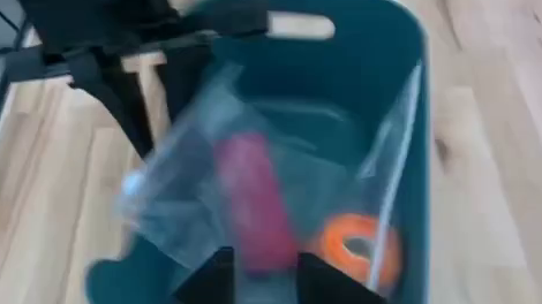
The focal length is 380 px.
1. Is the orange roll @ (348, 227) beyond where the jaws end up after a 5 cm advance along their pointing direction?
yes
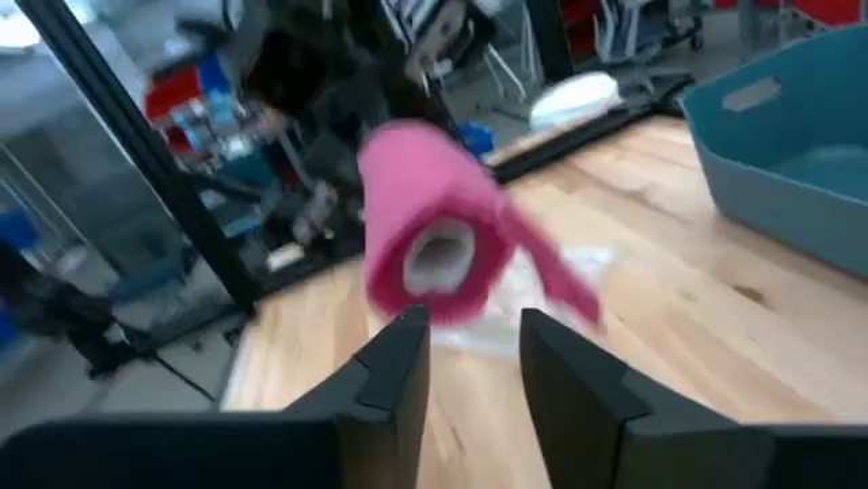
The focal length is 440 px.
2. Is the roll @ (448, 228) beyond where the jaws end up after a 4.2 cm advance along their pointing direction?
no
